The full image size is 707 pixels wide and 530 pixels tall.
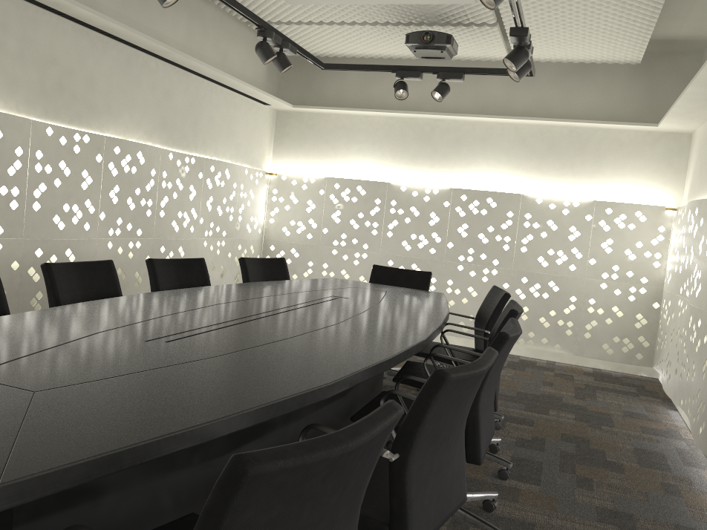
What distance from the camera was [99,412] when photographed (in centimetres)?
124

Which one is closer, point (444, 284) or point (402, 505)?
point (402, 505)

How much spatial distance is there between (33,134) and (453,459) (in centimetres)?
299

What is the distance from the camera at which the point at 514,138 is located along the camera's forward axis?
578 centimetres

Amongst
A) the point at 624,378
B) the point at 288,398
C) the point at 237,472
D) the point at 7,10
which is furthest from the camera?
the point at 624,378

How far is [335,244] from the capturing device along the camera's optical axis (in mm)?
6335

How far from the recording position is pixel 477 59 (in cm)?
553

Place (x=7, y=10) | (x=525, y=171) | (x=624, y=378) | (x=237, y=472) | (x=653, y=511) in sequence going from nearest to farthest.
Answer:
1. (x=237, y=472)
2. (x=653, y=511)
3. (x=7, y=10)
4. (x=624, y=378)
5. (x=525, y=171)

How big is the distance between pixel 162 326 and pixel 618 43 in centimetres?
402

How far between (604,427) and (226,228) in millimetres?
3416

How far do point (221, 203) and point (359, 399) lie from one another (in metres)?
3.22

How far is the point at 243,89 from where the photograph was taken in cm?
546

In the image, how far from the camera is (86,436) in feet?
3.65

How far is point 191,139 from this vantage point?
5123 millimetres

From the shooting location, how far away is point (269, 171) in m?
6.50

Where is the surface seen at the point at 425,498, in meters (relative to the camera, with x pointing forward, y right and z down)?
(1.58, 0.17, 0.56)

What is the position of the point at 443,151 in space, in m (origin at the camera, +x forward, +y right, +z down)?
(5.97, 0.82, -1.03)

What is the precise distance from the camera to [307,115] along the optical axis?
20.9ft

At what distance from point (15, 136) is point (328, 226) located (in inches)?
125

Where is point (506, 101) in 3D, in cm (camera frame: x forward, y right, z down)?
(578, 135, -144)

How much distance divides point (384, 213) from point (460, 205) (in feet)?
2.28

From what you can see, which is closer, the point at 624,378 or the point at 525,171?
the point at 624,378

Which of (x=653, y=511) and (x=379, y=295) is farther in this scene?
(x=379, y=295)
